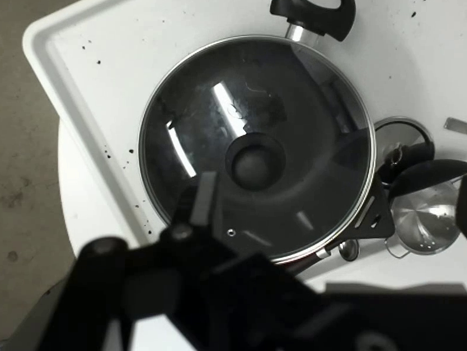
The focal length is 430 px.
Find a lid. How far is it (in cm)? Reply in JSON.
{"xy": [229, 105], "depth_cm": 48.0}
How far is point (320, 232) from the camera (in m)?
0.467
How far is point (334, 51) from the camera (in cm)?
53.4
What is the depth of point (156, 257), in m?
0.111
